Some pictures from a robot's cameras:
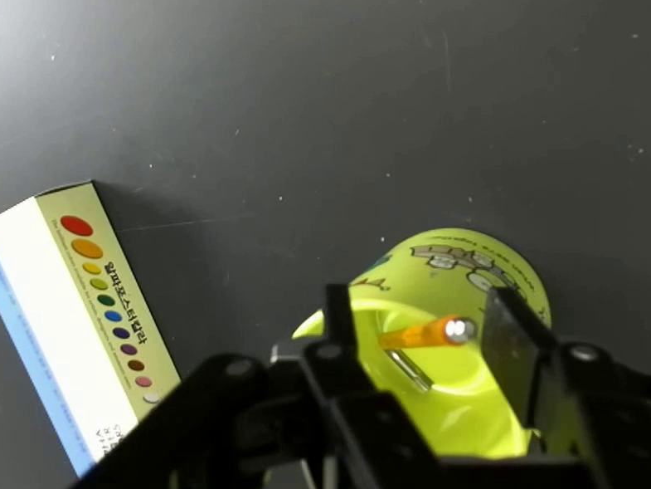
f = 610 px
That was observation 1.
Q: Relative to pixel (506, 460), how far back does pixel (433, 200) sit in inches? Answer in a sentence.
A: Subtracting the depth of pixel (506, 460) from that of pixel (433, 200) gives 7 inches.
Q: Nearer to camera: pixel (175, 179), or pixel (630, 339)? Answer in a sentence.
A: Weighing pixel (175, 179) against pixel (630, 339) for camera distance, the nearer is pixel (630, 339).
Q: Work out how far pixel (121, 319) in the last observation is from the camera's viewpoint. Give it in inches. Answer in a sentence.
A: The image puts pixel (121, 319) in the last observation at a depth of 14 inches.
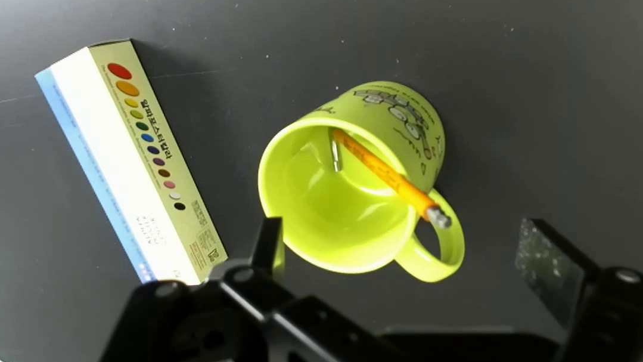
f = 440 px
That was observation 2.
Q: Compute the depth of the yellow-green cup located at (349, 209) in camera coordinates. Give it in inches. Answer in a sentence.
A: Along the camera's viewing axis, the yellow-green cup located at (349, 209) is 11 inches out.
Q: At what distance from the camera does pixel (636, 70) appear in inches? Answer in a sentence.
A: Seen from the camera, pixel (636, 70) lies at a depth of 9 inches.
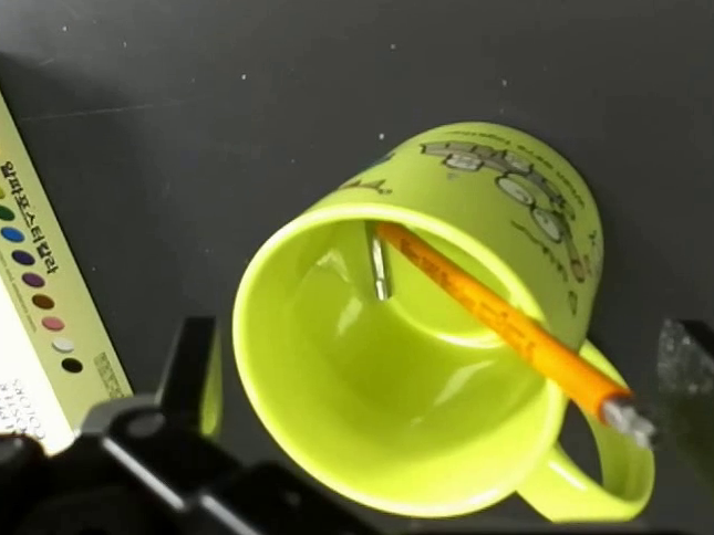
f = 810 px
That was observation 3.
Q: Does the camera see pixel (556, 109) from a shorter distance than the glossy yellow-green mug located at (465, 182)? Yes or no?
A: No.
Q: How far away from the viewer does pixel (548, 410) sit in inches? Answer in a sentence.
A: Pixel (548, 410) appears at a camera distance of 8 inches.
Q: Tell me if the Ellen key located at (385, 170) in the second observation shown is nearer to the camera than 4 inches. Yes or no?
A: No.
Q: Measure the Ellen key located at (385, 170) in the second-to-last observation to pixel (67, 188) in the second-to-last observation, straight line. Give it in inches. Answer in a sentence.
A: Taking depth into account, the Ellen key located at (385, 170) in the second-to-last observation and pixel (67, 188) in the second-to-last observation are 16 inches apart.
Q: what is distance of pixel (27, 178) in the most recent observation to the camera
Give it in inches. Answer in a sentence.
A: Pixel (27, 178) in the most recent observation lies at roughly 13 inches from the camera.
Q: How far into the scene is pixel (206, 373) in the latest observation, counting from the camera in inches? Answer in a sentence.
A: The distance from the camera to pixel (206, 373) in the latest observation is 5 inches.
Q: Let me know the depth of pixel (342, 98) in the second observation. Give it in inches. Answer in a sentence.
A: The camera is separated from pixel (342, 98) in the second observation by 10 inches.
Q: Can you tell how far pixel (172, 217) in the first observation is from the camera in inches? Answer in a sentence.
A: The distance from the camera to pixel (172, 217) in the first observation is 13 inches.
